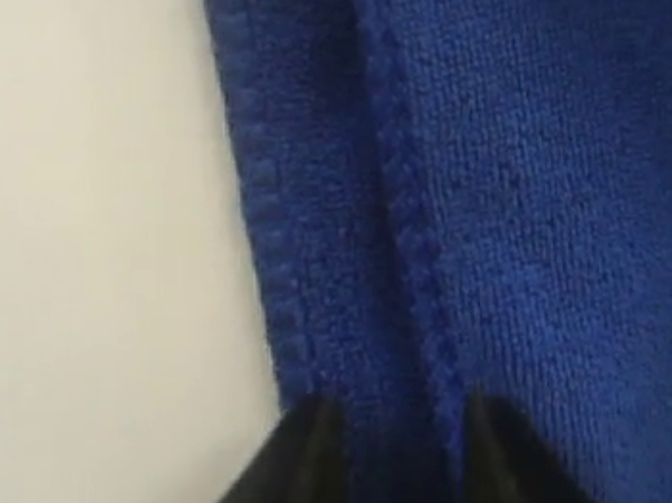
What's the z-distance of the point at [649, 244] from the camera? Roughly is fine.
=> It's about 5 in away.
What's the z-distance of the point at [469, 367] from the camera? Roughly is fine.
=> It's about 5 in away.
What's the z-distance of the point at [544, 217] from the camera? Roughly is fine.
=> It's about 5 in away.
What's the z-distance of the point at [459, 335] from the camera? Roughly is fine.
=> It's about 5 in away.
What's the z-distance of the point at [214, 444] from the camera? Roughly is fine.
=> It's about 5 in away.
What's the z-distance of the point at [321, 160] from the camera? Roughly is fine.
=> It's about 5 in away.
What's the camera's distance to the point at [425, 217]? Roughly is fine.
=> Around 5 in.
